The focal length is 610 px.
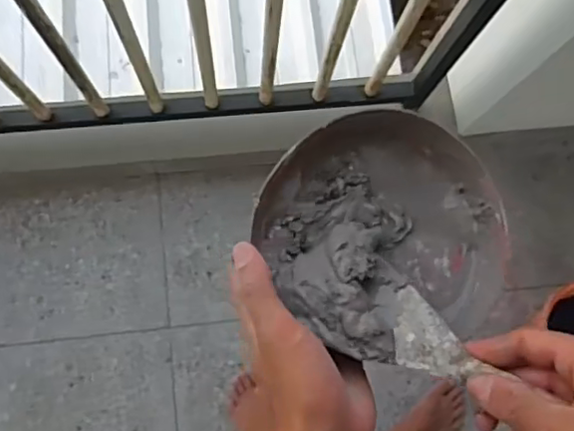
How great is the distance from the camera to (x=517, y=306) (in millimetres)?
1401

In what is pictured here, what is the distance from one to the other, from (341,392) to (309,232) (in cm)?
11.2

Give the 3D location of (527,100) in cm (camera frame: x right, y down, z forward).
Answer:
(66.4, -31.7, 167.0)

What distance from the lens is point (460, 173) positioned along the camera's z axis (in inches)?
17.42

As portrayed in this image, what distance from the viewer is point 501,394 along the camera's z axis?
327mm

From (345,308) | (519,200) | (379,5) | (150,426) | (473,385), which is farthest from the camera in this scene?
(379,5)

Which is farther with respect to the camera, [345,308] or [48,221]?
[48,221]

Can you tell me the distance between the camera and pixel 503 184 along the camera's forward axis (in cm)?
141.4

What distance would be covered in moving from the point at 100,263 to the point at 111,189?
0.558 feet

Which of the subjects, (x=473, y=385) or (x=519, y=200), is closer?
(x=473, y=385)

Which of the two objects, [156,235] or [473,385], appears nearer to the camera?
[473,385]

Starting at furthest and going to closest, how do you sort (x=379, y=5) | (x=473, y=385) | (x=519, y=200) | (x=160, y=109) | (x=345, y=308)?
(x=379, y=5), (x=519, y=200), (x=160, y=109), (x=345, y=308), (x=473, y=385)

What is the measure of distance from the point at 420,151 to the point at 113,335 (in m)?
1.063

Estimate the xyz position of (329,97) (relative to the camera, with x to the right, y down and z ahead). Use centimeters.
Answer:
(8.5, -23.6, 121.7)

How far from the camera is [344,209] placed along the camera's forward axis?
1.373ft

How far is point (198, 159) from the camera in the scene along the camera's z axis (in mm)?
1451

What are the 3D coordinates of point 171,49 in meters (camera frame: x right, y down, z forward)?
(-0.306, -0.442, 1.634)

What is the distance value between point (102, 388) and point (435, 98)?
97.9 cm

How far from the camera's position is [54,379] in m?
1.336

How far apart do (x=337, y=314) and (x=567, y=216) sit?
4.256 feet

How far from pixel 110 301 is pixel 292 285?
1074mm

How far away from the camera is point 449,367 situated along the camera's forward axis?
0.362 metres

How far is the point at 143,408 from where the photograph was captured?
1.330 meters
